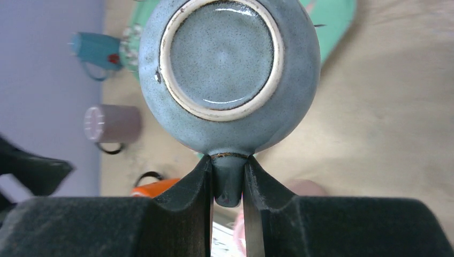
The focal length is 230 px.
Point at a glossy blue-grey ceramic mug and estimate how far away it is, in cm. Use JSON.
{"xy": [229, 52], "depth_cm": 9.4}
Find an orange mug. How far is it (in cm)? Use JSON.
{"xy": [150, 190], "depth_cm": 38.1}
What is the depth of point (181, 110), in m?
0.100
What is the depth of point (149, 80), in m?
0.102
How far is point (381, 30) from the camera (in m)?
0.247
